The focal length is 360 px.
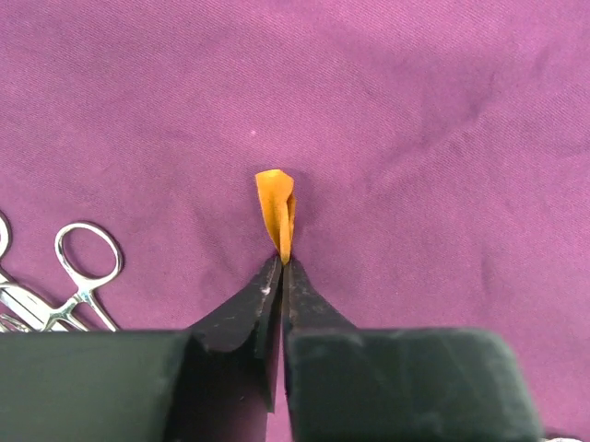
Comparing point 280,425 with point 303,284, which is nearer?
point 280,425

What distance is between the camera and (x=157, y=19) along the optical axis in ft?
0.409

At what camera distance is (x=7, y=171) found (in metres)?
0.141

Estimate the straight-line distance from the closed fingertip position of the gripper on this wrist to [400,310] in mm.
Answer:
53

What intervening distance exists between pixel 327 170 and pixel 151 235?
0.249 feet

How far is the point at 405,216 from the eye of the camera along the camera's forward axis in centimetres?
14.1

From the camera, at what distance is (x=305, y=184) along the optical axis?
139 mm

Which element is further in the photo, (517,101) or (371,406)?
(517,101)

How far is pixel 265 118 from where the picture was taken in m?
0.133

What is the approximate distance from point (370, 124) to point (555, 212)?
81 millimetres

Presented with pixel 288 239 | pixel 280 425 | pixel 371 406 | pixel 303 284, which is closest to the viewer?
pixel 371 406

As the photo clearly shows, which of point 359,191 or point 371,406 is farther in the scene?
point 359,191

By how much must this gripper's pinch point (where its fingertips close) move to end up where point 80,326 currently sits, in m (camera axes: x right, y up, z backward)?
(-0.090, -0.028, -0.008)

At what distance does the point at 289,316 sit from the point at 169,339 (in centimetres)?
5.6

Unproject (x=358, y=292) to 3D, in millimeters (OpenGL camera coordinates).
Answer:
(25, -28, -151)

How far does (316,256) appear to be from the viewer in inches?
5.79

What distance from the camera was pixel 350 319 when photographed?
155mm

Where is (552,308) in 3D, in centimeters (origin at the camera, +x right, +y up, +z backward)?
(10.7, -3.5, -15.0)

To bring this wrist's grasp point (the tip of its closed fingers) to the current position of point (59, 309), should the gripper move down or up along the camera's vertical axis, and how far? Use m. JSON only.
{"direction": "down", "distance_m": 0.020}

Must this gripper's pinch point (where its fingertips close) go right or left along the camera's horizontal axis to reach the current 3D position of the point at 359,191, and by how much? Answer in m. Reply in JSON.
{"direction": "right", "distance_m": 0.030}

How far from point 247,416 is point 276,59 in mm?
112

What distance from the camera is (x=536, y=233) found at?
14.2 cm

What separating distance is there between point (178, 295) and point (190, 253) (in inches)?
0.79

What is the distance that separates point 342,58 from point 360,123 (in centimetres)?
2.3

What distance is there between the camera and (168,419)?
3.1cm

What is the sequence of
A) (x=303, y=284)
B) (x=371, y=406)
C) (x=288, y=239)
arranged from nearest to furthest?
(x=371, y=406), (x=303, y=284), (x=288, y=239)

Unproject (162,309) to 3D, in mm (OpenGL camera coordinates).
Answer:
(-59, -36, -156)
